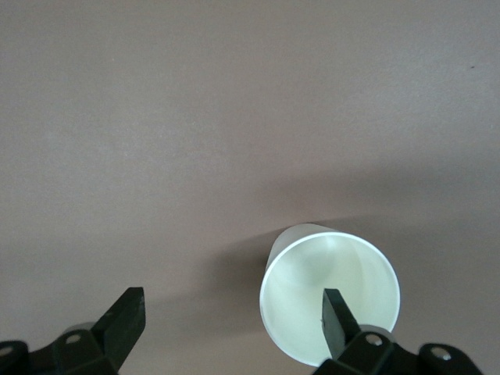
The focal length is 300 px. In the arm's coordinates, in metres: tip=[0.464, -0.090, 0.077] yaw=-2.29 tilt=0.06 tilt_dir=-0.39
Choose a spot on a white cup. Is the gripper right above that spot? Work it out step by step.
White cup: at (313, 258)
Where the gripper would land: (242, 262)
Offset right in the picture ~ 0.058 m
Offset up in the picture ~ 0.004 m
Picture right, in the arm's axes = (cos(yaw), sin(yaw)) = (cos(-2.29), sin(-2.29)) = (-0.659, -0.752)
Picture up, in the arm's axes = (-sin(yaw), cos(yaw)) = (0.752, -0.659)
Move = offset right * picture right + offset up * picture up = 0.058 * (-0.659, -0.752) + 0.004 * (0.752, -0.659) = (-0.035, -0.046) m
Target = tip + move = (0.464, -0.090) + (-0.035, -0.046) = (0.429, -0.136) m
Length of the move = sqrt((-0.035)**2 + (-0.046)**2) = 0.058 m
Lined up (within 0.02 m)? 0.058 >= 0.02, so no
